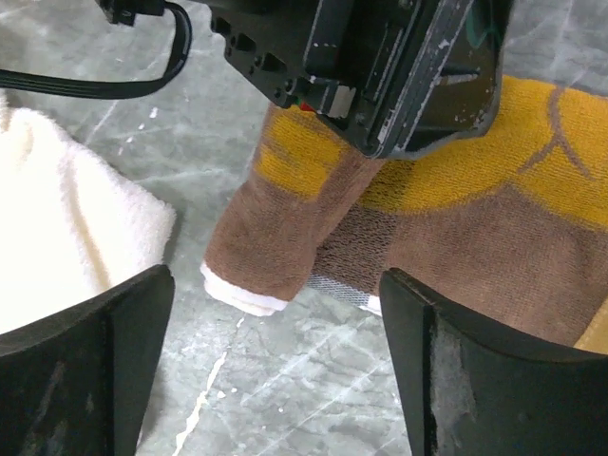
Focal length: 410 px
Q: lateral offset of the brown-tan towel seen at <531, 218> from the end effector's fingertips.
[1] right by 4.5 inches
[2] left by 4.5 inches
[1]

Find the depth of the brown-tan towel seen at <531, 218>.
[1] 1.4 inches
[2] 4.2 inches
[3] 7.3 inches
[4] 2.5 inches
[3]

